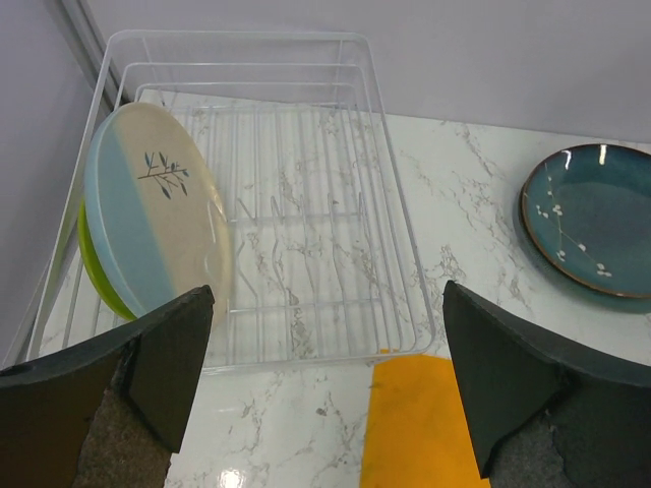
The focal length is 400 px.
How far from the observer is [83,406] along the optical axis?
73 millimetres

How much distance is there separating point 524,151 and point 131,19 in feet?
1.837

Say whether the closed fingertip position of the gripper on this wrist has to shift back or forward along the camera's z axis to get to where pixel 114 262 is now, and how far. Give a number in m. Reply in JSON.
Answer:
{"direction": "forward", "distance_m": 0.110}

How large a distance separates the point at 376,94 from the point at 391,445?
45.0 centimetres

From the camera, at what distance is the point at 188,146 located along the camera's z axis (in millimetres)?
405

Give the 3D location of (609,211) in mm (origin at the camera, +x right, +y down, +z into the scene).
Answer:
(370, -44, 524)

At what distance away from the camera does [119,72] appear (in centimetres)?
54.1

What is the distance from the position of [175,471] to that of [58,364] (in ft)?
1.125

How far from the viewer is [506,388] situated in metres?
0.095

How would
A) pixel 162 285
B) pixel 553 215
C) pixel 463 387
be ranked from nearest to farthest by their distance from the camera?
pixel 463 387 < pixel 162 285 < pixel 553 215

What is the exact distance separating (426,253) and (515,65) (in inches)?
10.95

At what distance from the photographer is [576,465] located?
0.234ft

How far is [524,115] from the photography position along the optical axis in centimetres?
58.9

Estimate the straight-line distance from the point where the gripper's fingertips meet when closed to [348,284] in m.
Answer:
0.312

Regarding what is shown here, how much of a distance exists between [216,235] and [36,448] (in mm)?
381

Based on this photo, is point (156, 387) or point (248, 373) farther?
point (248, 373)

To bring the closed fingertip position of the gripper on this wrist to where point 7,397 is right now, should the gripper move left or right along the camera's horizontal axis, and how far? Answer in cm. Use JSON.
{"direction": "left", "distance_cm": 4.4}

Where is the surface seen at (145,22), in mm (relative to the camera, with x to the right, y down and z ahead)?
(-231, -278, 491)

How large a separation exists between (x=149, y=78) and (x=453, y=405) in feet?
1.878

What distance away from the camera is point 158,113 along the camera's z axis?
35.2 cm

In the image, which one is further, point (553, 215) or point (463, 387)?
point (553, 215)

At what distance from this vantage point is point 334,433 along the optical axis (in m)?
0.382

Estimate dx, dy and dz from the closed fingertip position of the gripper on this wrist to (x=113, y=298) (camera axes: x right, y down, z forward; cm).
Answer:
(-17.0, 2.3, 16.1)

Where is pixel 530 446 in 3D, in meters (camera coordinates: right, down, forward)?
(0.042, 0.043, 0.084)

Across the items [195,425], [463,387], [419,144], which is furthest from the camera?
[419,144]

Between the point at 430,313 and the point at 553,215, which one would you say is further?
the point at 553,215

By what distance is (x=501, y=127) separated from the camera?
1.993 ft
